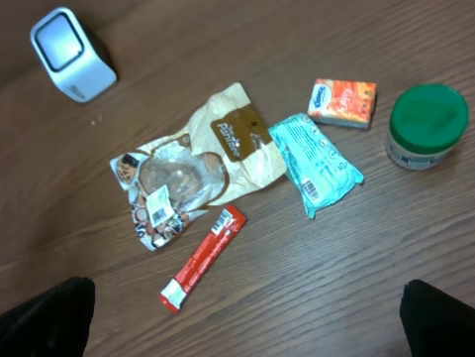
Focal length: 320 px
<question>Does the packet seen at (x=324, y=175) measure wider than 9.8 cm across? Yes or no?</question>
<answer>No</answer>
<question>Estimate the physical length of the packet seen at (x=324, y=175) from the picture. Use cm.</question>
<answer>11.8</answer>
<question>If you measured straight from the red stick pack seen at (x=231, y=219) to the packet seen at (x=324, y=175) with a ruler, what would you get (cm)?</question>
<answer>13.2</answer>
